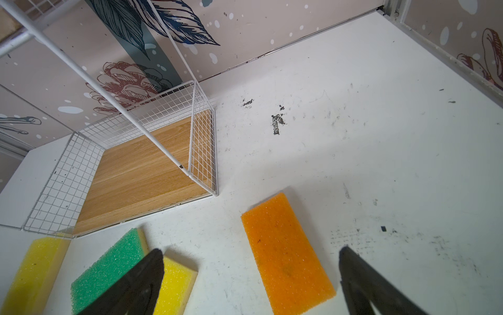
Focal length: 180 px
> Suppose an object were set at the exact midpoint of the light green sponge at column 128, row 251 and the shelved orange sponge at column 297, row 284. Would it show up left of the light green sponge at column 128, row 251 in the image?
no
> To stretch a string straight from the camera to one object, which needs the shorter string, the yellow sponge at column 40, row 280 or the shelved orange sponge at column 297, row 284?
the shelved orange sponge
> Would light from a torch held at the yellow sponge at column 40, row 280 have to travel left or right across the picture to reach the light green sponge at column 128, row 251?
right
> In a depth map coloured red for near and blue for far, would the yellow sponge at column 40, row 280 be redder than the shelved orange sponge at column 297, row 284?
no
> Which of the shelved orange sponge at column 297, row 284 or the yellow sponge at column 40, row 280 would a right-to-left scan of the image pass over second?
the yellow sponge
